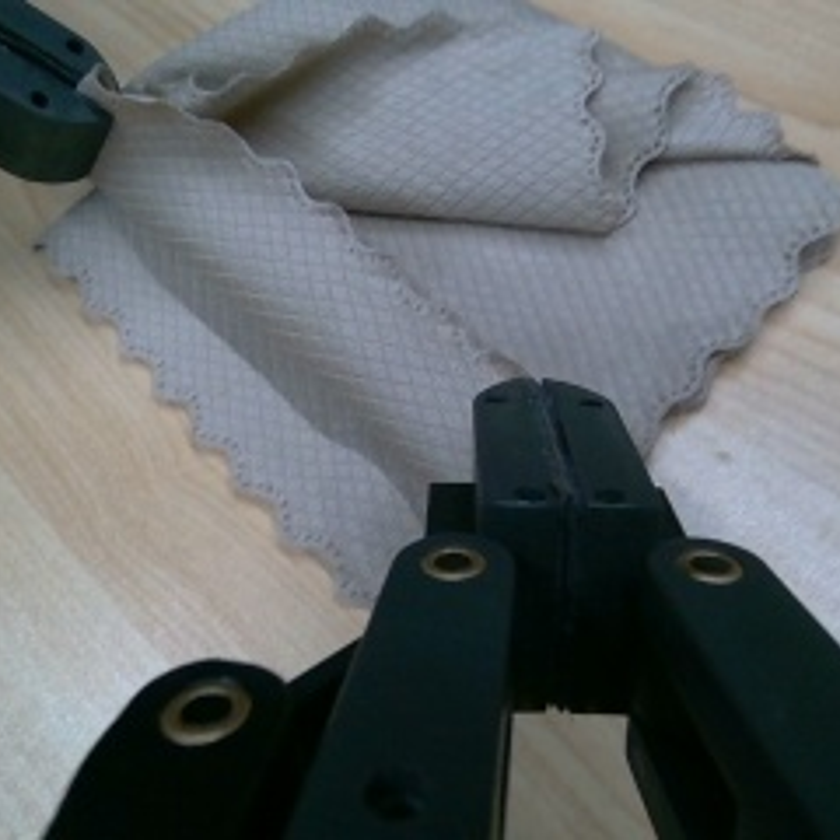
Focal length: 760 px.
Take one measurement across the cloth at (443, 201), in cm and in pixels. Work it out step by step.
Physical span ≈ 11.8 cm
Opposite edges: (193, 421), (616, 50)
Span in the image = √((616 - 193)² + (421 - 50)²) = 563 px
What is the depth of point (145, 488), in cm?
13.8
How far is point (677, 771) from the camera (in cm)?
6.8
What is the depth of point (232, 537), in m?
0.131
